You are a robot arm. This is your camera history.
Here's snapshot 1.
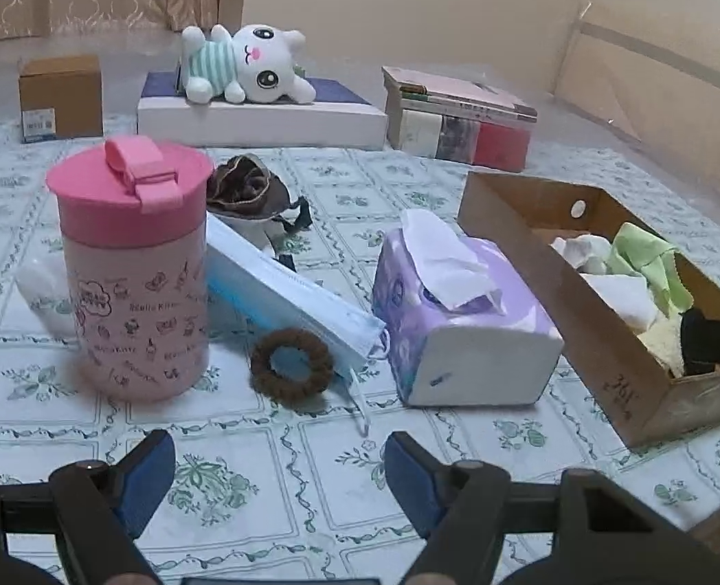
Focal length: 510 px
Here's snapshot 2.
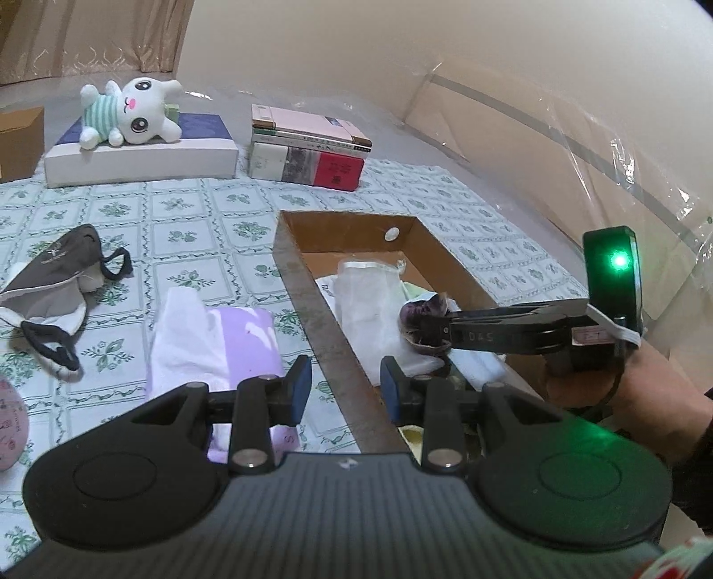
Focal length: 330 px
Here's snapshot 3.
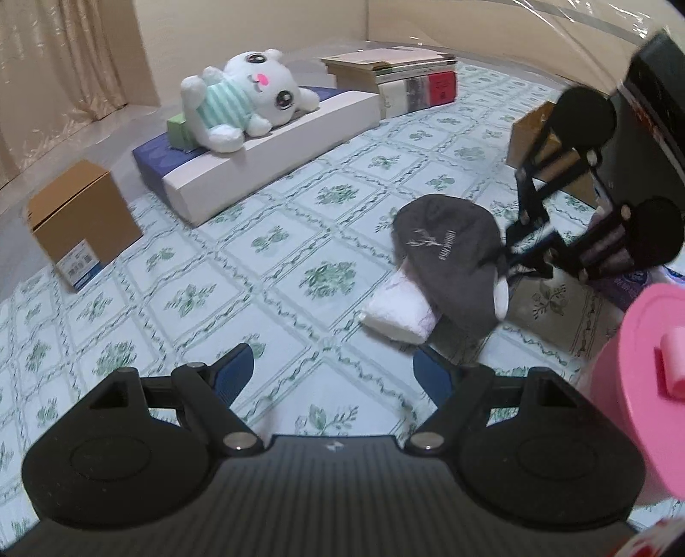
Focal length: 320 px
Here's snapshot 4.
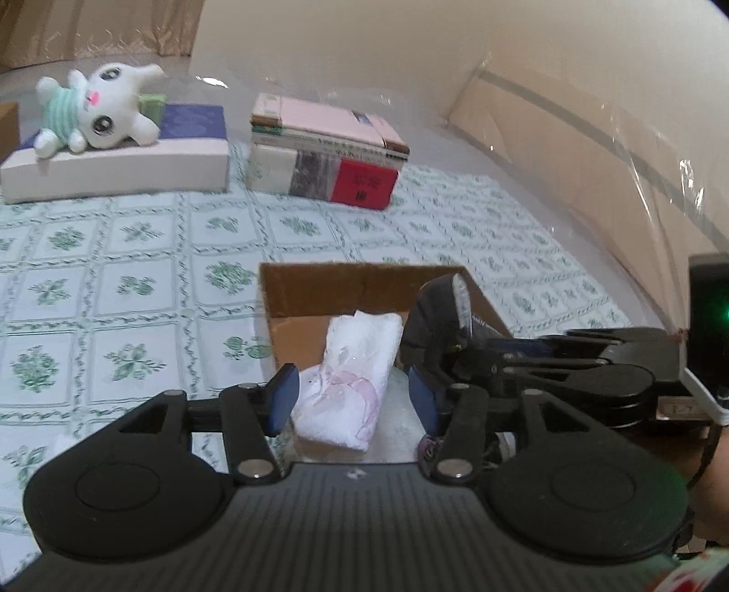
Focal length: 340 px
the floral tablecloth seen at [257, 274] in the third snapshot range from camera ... 290 mm
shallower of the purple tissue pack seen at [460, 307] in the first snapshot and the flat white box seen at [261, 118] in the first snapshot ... The purple tissue pack
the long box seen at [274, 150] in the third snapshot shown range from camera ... 383 mm
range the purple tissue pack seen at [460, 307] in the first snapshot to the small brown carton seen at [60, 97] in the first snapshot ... 619 mm
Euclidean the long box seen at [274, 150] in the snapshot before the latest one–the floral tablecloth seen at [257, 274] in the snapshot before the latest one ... 183 mm
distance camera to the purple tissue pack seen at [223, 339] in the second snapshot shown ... 214 mm
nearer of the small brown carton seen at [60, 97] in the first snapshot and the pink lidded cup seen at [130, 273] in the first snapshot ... The pink lidded cup
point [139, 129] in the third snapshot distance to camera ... 750 mm
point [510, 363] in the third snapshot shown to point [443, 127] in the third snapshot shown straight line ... 421 mm
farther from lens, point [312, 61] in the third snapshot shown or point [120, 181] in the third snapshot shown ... Point [312, 61] in the third snapshot shown
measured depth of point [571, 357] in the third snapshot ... 194 mm
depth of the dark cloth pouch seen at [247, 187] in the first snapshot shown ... 425 mm
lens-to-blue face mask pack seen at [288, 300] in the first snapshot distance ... 306 mm
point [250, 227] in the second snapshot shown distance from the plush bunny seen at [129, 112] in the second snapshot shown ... 291 mm
